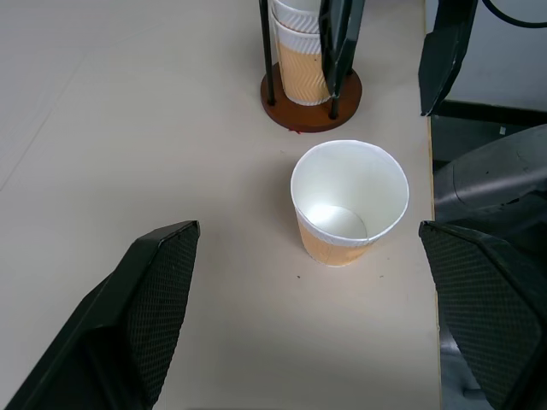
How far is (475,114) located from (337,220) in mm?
909

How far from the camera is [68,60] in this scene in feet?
1.265

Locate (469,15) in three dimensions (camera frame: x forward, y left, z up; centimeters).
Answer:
(18.6, -11.0, 10.7)

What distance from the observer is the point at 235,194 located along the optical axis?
0.986 feet

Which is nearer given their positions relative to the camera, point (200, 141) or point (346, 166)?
point (346, 166)

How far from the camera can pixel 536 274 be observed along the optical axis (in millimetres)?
66

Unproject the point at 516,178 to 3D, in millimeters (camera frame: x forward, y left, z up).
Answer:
(412, -303, 35)

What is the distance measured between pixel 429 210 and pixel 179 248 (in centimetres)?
25.1

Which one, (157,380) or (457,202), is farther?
(457,202)

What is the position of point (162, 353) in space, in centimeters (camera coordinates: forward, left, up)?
(7.5, 2.5, -3.3)

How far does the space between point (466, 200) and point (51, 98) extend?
53.3cm

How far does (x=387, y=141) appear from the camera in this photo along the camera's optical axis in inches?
12.55

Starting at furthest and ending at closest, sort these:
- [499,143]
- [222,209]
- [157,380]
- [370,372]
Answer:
[499,143] > [222,209] > [370,372] > [157,380]

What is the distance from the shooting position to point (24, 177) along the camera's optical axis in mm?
319

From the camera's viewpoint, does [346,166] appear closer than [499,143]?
Yes

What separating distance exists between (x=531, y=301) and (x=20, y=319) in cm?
32.2

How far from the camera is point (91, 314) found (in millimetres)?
61

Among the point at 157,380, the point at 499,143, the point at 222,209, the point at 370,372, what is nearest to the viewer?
the point at 157,380

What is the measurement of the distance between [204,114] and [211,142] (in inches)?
1.41

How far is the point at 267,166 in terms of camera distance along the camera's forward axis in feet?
1.023

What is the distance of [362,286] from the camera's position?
260 mm

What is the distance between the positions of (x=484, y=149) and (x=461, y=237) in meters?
0.452

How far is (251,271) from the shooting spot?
269 millimetres
